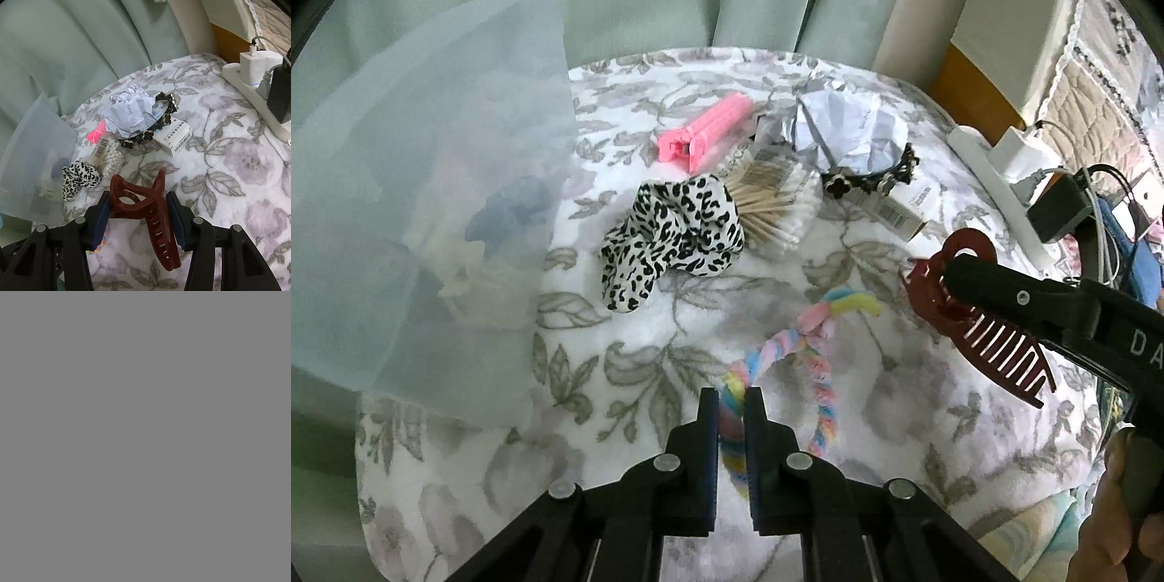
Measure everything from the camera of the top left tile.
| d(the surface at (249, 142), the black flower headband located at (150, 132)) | 144 mm |
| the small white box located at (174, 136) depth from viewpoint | 180 mm |
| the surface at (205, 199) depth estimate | 142 mm |
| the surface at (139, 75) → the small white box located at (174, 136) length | 303 mm |
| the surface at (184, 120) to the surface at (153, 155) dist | 80 mm |
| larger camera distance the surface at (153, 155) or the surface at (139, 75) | the surface at (139, 75) |
